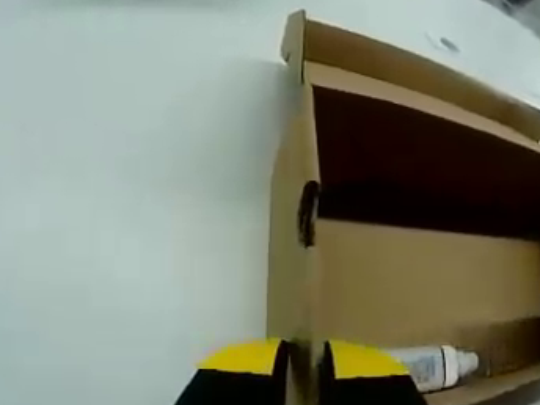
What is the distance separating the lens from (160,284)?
18.5 cm

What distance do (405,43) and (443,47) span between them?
0.09 m

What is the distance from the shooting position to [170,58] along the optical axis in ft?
0.95

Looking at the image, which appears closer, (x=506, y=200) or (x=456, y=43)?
(x=506, y=200)

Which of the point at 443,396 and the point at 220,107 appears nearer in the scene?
the point at 443,396

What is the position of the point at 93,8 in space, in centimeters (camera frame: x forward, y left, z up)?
(32.1, 23.1, 23.7)

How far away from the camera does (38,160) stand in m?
0.21

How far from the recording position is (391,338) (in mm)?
187

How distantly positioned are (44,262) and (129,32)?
257mm

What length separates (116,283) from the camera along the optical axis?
0.587 feet

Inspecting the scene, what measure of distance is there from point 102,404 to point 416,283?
0.709 feet

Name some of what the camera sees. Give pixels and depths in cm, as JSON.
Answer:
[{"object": "white table", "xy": [24, 140], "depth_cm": 21.2}, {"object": "open brown cardboard shoe box", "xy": [416, 266], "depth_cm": 21.9}, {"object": "small white bottle", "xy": [435, 366], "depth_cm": 15.4}]

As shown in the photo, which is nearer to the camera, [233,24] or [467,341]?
[467,341]

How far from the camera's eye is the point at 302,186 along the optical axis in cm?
13.1

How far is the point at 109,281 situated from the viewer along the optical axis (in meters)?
0.18

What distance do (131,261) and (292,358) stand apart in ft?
0.40

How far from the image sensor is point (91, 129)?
230mm

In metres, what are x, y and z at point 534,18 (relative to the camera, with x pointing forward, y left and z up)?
(1.809, -2.222, 1.579)
